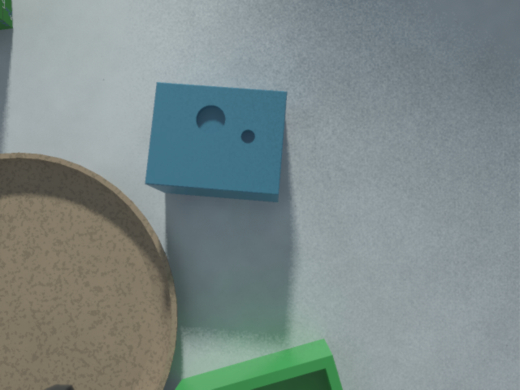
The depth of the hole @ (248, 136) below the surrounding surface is 4 millimeters.
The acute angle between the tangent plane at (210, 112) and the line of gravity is 89°.
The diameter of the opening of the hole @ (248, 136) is 8 millimeters.
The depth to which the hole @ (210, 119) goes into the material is 4 millimeters.
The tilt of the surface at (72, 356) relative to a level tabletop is 0°.
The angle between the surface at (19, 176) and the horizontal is 20°.
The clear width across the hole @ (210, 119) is 16 millimeters.
